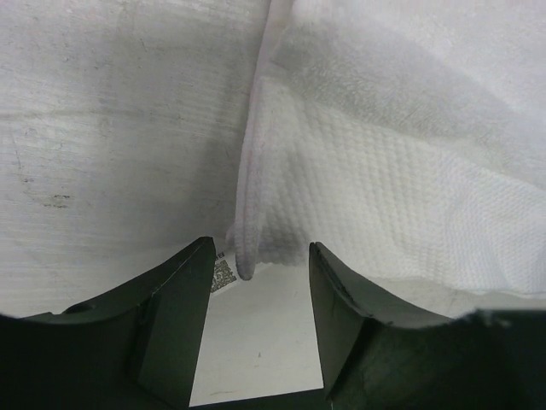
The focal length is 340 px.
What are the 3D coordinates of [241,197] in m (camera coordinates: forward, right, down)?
(0.149, -0.013, -0.005)

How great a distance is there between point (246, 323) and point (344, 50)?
0.15 m

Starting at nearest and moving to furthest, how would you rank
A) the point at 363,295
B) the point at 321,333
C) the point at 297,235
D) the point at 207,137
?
the point at 363,295 < the point at 321,333 < the point at 207,137 < the point at 297,235

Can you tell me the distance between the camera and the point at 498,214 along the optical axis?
208 mm

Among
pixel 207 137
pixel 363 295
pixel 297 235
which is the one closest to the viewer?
pixel 363 295

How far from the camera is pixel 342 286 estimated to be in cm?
9.1

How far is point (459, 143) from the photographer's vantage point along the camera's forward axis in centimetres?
17.2

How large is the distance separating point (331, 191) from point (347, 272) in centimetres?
6.8

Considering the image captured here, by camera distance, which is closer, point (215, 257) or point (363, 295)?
point (363, 295)

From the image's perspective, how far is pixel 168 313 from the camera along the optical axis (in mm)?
88

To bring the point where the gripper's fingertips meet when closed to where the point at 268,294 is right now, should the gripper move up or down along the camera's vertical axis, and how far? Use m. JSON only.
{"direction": "down", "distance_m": 0.030}

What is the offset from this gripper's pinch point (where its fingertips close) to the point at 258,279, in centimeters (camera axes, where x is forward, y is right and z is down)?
(2.9, -0.2, 2.0)

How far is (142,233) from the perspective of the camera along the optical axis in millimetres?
145

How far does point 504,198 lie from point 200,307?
190mm

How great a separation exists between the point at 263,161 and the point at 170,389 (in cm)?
9.2

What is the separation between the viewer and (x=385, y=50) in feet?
0.46

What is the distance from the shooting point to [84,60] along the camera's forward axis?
11.0cm

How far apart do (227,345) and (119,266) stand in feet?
0.27

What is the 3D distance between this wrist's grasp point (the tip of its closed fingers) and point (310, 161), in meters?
0.04

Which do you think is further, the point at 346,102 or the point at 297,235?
the point at 297,235

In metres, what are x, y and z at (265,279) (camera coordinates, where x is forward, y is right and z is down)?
(0.180, -0.003, 0.038)

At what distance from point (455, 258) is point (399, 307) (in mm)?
168

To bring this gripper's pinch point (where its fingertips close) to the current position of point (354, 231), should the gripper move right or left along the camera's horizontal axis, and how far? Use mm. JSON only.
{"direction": "right", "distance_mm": 50}

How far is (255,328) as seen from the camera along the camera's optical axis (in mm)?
195

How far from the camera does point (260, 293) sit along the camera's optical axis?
0.18 m

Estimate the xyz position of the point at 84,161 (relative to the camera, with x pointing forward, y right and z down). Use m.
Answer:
(0.125, -0.070, -0.018)

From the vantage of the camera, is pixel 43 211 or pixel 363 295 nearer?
pixel 363 295
